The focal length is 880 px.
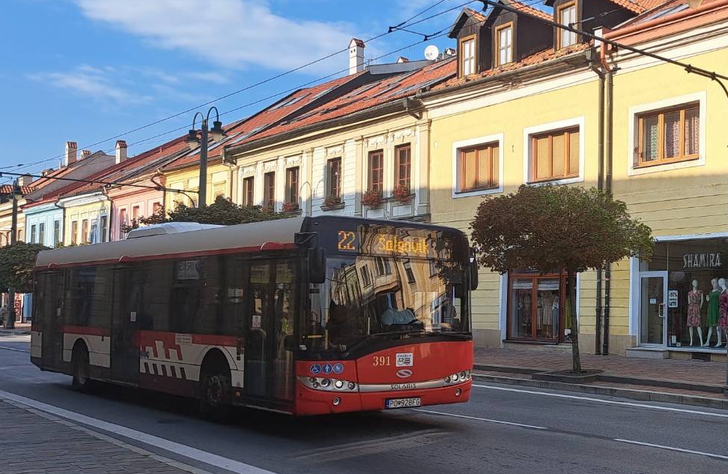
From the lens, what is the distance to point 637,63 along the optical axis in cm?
2223

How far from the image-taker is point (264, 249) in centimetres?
1077

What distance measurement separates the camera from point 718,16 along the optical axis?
66.5 ft

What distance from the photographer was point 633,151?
878 inches

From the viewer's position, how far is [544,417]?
1194cm

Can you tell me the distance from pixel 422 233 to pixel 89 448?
4627 mm

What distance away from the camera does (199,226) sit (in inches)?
557

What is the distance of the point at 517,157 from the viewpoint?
83.4 ft

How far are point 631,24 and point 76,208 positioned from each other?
40.8 metres

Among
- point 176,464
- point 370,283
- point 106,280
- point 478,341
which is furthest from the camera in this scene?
point 478,341

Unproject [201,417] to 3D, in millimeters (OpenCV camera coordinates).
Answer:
(-2211, 2456, 12036)

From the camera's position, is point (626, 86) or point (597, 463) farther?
point (626, 86)

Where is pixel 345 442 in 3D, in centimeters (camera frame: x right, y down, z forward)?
(-20, 228, 984)

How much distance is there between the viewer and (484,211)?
1812 centimetres

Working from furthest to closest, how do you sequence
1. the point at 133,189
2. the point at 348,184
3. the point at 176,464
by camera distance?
the point at 133,189 > the point at 348,184 > the point at 176,464

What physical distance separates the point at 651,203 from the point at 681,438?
12.5 m

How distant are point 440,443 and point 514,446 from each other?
803 millimetres

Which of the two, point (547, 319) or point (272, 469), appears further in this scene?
point (547, 319)

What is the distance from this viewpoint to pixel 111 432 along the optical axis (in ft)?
34.5

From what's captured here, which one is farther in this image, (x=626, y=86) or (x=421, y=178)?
(x=421, y=178)

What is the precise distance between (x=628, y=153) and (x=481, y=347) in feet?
24.5

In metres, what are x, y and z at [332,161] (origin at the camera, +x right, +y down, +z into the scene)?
(-1.17, -2.85, 33.37)

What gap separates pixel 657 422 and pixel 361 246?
4.76 m
